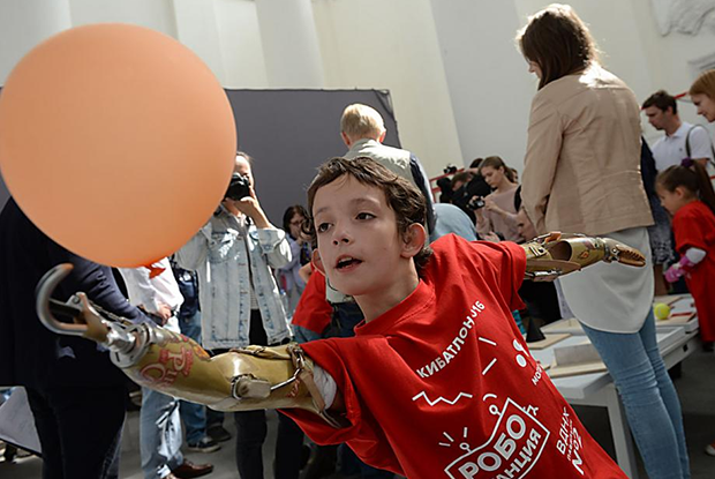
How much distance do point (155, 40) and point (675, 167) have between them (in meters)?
3.35

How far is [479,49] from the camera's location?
7301 mm

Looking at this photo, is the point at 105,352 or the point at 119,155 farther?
the point at 105,352

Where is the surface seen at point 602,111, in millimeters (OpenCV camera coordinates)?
(751, -392, 1979)

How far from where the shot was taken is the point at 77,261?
188 centimetres

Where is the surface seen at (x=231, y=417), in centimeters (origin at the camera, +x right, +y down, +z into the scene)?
(-98, 137, 500)

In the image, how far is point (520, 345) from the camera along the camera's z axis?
48.2 inches

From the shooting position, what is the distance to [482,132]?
24.6ft

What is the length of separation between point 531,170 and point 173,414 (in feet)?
6.70

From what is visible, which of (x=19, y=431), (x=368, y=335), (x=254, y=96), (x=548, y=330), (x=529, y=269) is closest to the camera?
(x=368, y=335)

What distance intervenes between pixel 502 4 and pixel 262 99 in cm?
337

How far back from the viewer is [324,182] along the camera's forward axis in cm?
120

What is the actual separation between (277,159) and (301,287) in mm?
1186

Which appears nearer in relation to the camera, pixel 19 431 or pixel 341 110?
pixel 19 431

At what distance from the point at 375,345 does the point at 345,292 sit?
0.48ft

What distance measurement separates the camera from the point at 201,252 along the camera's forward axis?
2.56m

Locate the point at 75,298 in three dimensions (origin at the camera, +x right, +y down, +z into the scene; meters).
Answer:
(-0.29, 0.06, 0.67)

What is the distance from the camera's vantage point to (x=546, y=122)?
203cm

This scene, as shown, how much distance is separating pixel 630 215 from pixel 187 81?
1.43 metres

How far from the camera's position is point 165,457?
9.77 ft

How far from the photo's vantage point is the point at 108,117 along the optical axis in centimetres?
95

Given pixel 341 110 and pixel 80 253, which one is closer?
pixel 80 253

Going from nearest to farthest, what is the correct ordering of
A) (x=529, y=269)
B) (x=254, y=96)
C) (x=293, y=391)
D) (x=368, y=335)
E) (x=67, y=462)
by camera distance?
(x=293, y=391)
(x=368, y=335)
(x=529, y=269)
(x=67, y=462)
(x=254, y=96)
